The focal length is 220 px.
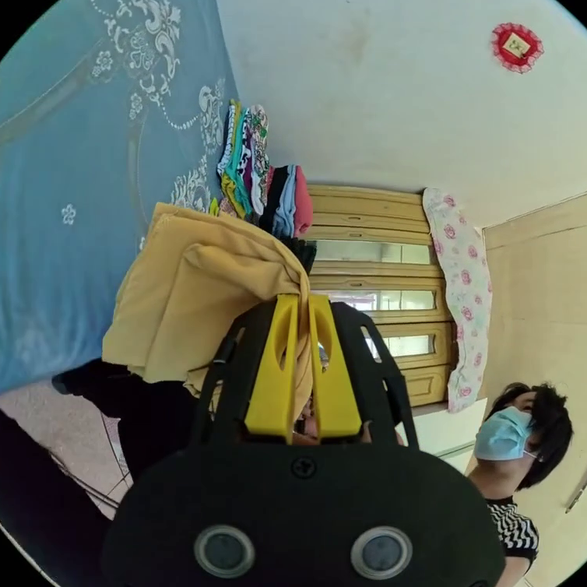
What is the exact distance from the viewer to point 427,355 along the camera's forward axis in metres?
1.627

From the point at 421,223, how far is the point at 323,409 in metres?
1.968

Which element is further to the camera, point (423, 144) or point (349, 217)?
point (349, 217)

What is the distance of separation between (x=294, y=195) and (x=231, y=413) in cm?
124.4

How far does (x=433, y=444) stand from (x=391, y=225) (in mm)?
2161

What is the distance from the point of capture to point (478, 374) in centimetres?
148.0

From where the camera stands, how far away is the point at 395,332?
5.303 ft

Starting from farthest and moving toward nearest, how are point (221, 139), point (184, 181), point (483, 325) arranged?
point (483, 325) > point (221, 139) > point (184, 181)

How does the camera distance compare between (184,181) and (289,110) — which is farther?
(289,110)

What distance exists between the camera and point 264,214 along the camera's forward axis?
113.1 centimetres

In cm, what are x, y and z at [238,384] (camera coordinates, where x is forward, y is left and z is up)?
(7.2, 2.0, -3.2)

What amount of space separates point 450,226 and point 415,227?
370 mm

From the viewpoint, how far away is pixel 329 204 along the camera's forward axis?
1.613 meters

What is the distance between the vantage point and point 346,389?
71 millimetres

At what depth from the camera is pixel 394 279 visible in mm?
1610

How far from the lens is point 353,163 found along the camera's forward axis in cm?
134.2

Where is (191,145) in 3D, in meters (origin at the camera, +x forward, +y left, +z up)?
(0.464, 0.272, 0.389)

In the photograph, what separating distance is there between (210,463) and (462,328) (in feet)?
6.688

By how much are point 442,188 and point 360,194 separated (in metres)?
0.759

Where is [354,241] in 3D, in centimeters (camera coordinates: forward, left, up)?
(161.1, -46.8, 40.1)

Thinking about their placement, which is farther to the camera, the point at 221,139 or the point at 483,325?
the point at 483,325

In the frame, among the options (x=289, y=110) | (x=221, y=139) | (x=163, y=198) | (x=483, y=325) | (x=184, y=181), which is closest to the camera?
(x=163, y=198)

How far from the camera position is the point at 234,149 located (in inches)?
26.21
